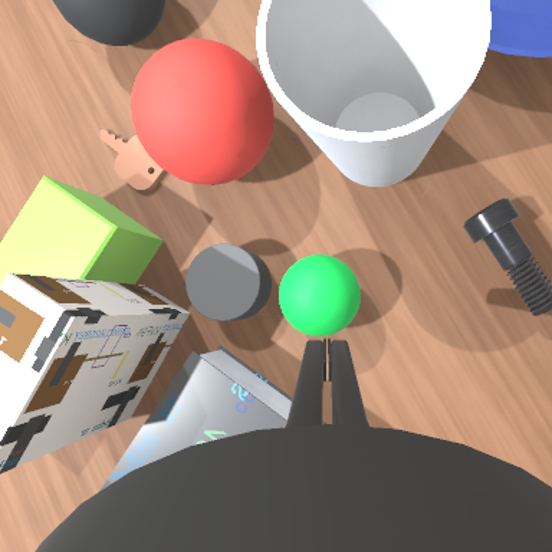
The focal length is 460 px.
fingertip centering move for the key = Left 4.3 inches; up 2.1 inches.
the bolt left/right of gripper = Right.
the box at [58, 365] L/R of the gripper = Left.
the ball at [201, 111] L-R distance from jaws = Left 2.1 inches.
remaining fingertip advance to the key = 5.1 inches.
